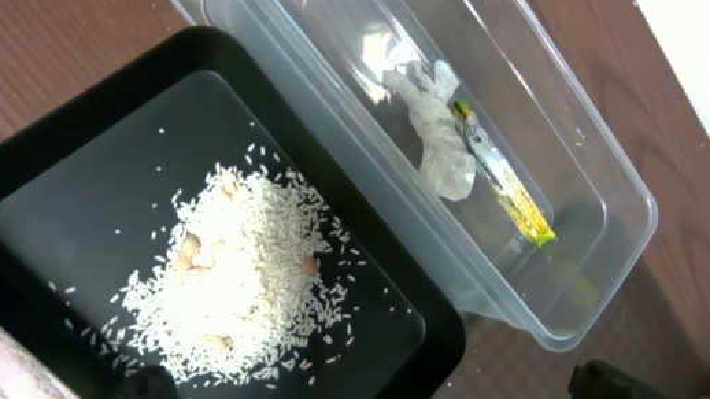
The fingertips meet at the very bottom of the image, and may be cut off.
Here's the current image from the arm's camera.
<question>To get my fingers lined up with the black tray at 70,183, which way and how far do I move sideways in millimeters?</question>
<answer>174 mm left</answer>
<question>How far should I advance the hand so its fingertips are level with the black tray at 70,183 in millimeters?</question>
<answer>Approx. 171 mm</answer>
